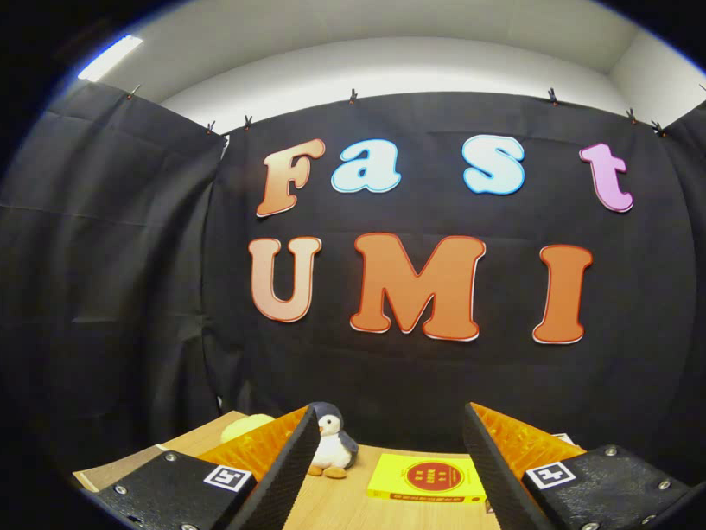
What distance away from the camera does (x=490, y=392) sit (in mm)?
653

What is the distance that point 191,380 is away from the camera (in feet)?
3.145

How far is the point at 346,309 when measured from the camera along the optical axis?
853 mm

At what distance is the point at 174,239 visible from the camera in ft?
3.364

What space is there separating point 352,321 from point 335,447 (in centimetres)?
42.4

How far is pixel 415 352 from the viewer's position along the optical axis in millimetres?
754

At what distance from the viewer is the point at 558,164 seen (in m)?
0.654

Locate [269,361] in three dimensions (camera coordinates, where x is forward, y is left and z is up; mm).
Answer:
(967, 322, -399)

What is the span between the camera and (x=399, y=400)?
2.458ft

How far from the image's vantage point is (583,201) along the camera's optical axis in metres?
0.615

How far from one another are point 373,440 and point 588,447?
741 millimetres

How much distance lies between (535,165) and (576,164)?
15.1 centimetres

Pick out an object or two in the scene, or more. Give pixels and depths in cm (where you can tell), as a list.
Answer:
- penguin toy (332, 442): 53.9 cm
- yellow box (427, 478): 43.6 cm
- wooden worktop (356, 524)

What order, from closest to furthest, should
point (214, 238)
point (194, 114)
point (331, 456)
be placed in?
1. point (331, 456)
2. point (214, 238)
3. point (194, 114)

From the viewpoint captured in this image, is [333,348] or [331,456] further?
[333,348]

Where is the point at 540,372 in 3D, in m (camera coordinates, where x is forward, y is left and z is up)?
(0.607, -0.514, -0.333)

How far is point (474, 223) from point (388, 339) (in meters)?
0.456

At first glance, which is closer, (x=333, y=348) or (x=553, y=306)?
(x=553, y=306)
